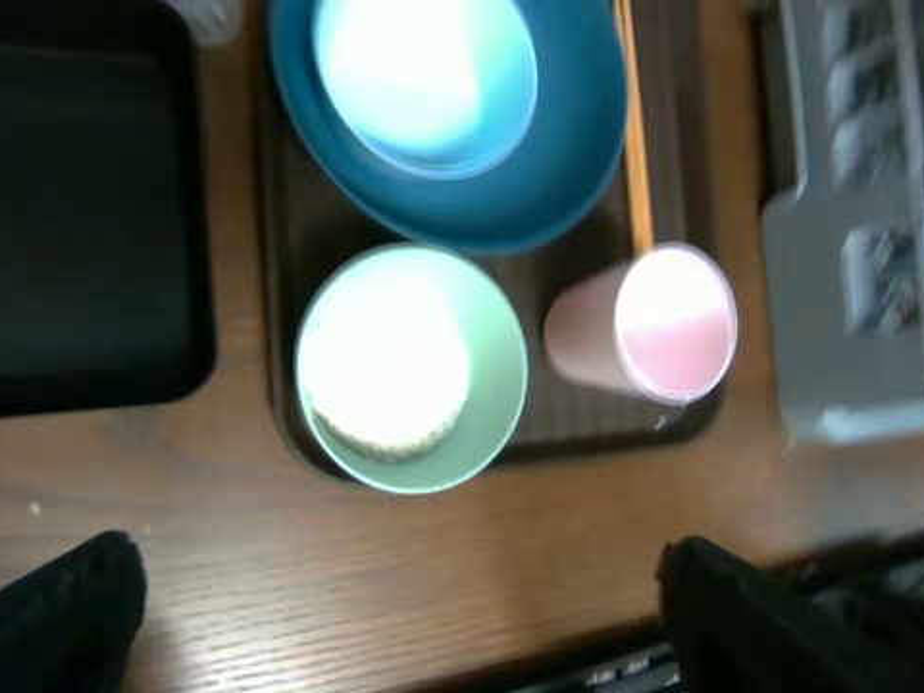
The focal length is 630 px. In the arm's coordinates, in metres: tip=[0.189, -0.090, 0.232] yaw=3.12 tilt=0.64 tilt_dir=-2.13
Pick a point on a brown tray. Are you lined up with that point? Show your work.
Brown tray: at (578, 422)
Going straight down, the gripper lands at: (230, 447)
Offset right in the picture: about 0.210 m
Offset up in the picture: about 0.013 m
Picture right, in the arm's axes = (cos(yaw), sin(yaw)) = (cos(3.12), sin(3.12)) = (-1.000, 0.022)
Picture up, in the arm's axes = (-sin(yaw), cos(yaw)) = (-0.022, -1.000)
Move = offset right * picture right + offset up * picture up = 0.210 * (-1.000, 0.022) + 0.013 * (-0.022, -1.000) = (-0.210, -0.008) m
Goal = tip + move = (0.189, -0.090) + (-0.210, -0.008) = (-0.021, -0.098) m
Distance to move = sqrt((-0.210)^2 + (-0.008)^2) = 0.210 m
Lined up (within 0.02 m)? 0.210 >= 0.02, so no
